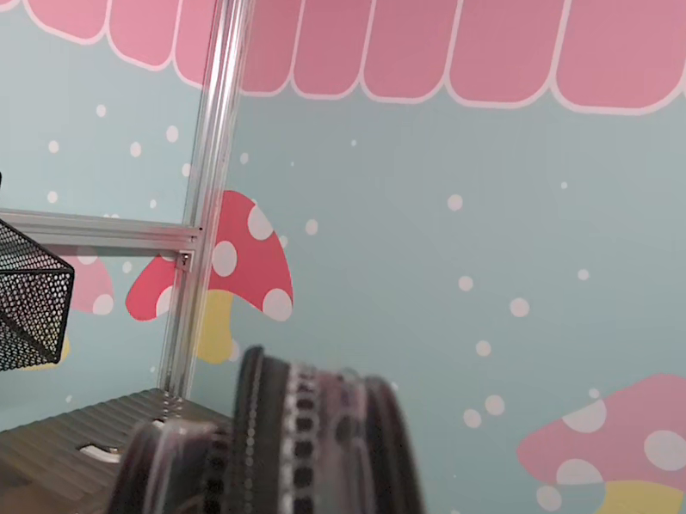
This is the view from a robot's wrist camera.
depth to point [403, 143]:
68.4 cm
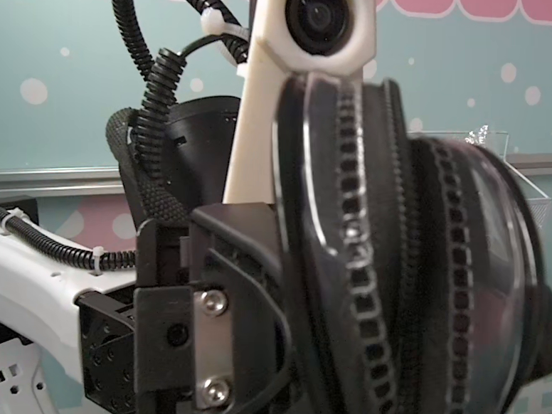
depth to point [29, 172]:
65.5 cm
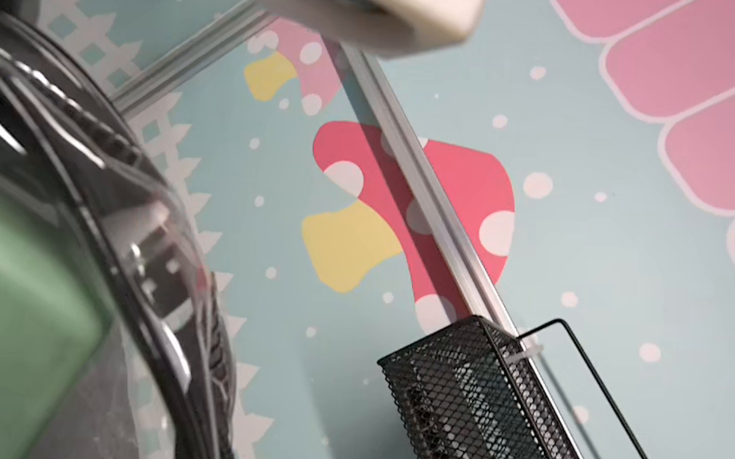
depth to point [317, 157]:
71.0 cm
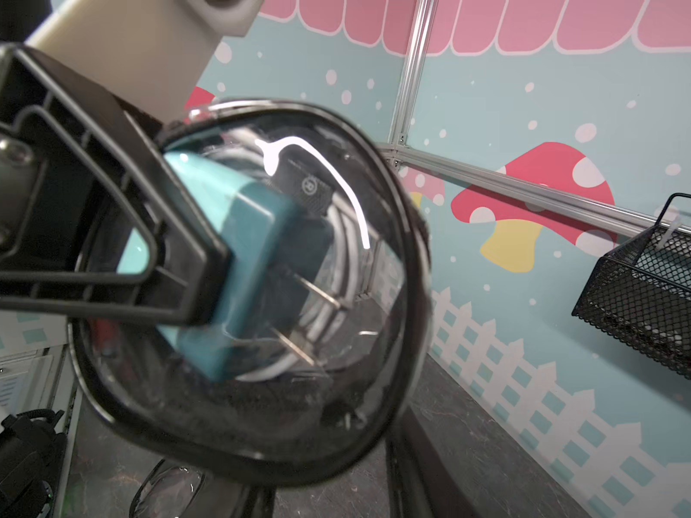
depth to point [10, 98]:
6.3 cm
